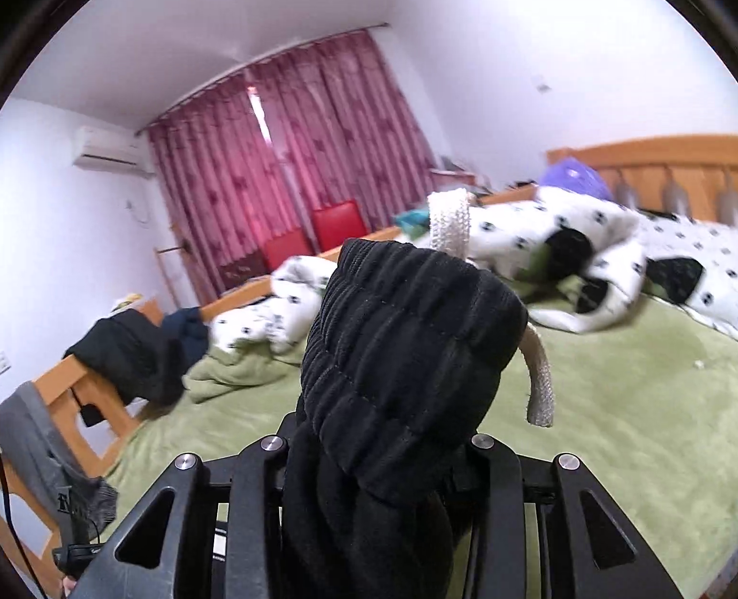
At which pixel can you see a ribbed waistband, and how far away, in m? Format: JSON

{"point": [405, 329], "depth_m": 0.07}

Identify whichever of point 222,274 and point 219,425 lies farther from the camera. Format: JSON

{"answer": "point 222,274"}

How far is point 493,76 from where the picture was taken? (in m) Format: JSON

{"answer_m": 1.28}

